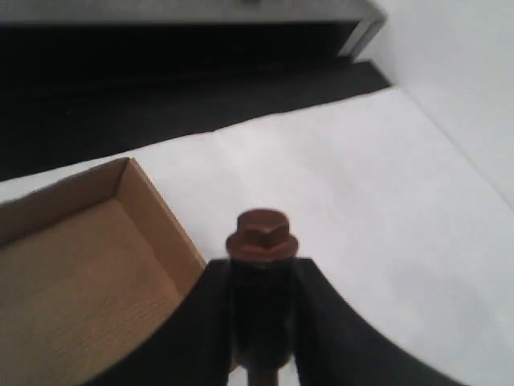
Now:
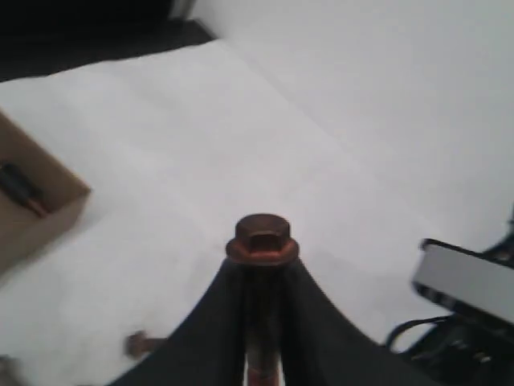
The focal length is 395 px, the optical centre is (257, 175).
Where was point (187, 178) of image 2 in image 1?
[379, 304]
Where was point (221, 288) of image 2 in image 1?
on the gripper
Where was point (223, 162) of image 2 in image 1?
[426, 279]
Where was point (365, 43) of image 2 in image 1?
out of view
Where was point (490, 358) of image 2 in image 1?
out of view
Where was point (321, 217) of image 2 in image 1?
out of view
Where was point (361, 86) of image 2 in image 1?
out of view
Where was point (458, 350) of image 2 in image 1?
out of view
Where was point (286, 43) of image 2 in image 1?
out of view
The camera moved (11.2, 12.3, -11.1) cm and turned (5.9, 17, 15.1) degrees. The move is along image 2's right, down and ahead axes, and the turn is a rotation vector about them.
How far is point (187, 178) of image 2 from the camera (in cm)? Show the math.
Match in image 1: (379, 304)
Lens distortion: small
Corrected for the turn = (379, 304) rotated by (-5.9, -17, -15.1) degrees = (295, 321)
Parallax in y = 321 - 178 = 143 px
Pixels from centre = 321 - 175 = 146 px
Depth = (focal length · move down - pixels from centre · move ahead) / parallax = (395 · 12.3 - 146 · (-11.1)) / 143 = (4858.5 - (-1620.6)) / 143 = 6479.1 / 143 = 45.3 cm
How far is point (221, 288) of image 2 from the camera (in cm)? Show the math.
Match in image 1: it moves with the camera, so can't triangulate
Depth by eye ≈ 9.5 cm
